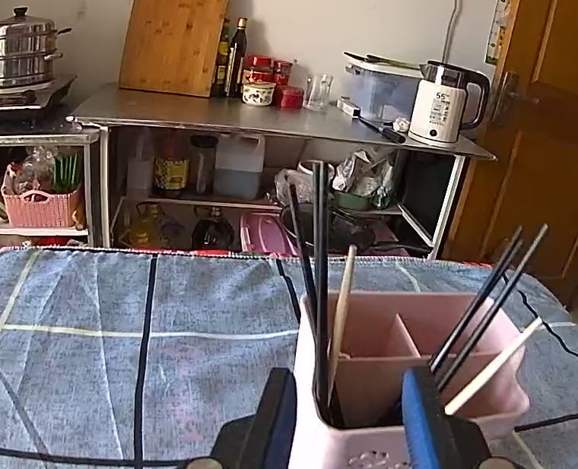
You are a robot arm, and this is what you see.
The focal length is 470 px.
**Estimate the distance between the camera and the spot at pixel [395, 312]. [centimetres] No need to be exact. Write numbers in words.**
thirty-two centimetres

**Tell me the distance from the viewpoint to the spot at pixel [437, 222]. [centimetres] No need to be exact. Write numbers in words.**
one hundred forty centimetres

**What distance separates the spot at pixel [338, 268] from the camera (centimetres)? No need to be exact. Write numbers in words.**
sixty centimetres

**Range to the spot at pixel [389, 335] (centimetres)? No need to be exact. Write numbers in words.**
thirty-two centimetres

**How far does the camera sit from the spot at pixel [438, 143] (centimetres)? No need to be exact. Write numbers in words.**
one hundred twenty-six centimetres

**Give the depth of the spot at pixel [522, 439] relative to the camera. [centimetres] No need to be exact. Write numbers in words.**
thirty-six centimetres

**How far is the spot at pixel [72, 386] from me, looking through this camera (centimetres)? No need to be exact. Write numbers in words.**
thirty-six centimetres

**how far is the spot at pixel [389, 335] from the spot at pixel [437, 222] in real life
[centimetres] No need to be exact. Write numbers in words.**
one hundred fifteen centimetres

